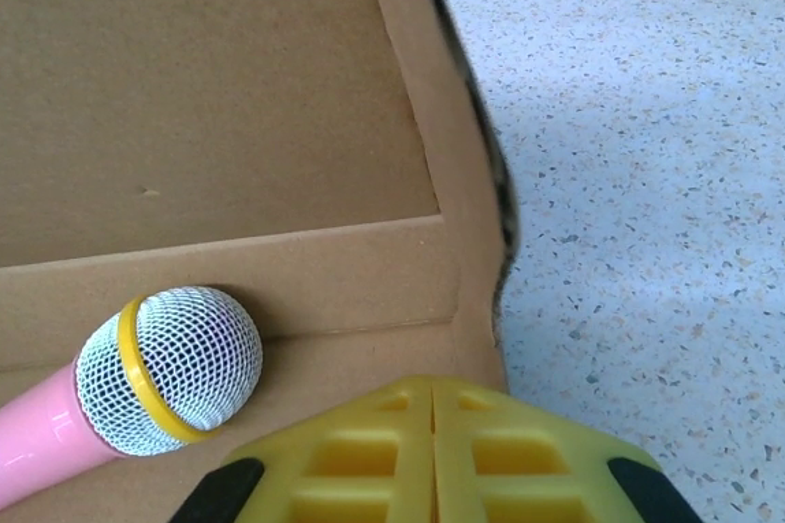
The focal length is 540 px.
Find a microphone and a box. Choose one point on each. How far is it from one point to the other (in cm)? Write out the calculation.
Microphone: pixel (153, 384), depth ≈ 15.5 cm
Box: pixel (233, 101), depth ≈ 12.2 cm
Difference across the image ≈ 8.4 cm
Depth difference = 15.5 − 12.2 = 3.3 cm
Distance = √(difference across the image² + depth difference²) = √(8.4² + 3.3²) = 9.0 cm
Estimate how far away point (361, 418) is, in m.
0.07
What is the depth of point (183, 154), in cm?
13.6
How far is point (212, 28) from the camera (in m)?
0.10
